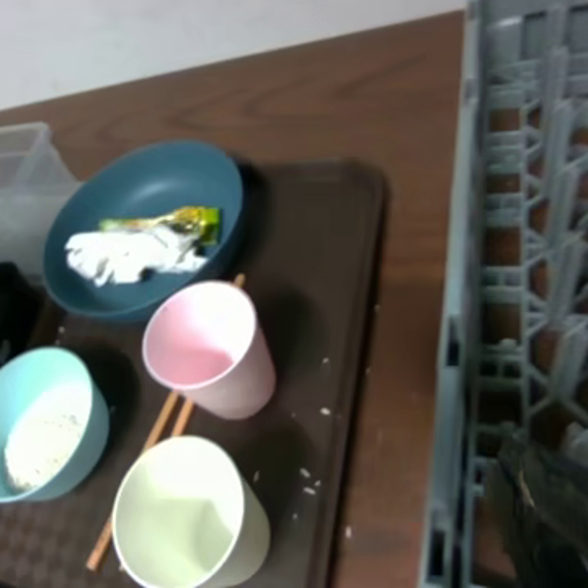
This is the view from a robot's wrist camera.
If an ultrasonic sensor beside the lens pinged both, which echo would return last: the white tissue or the white cup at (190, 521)?
the white tissue
Of the white tissue and the white cup, is the white cup the one that isn't nearer the camera?
no
Which edge of the white tissue, right or left as the camera sees it, should a person grab to hold it at the end nearest the gripper?
right
If a horizontal line sweeps down the photo from its top edge, which would it touch first, the white cup or the white tissue?
the white tissue
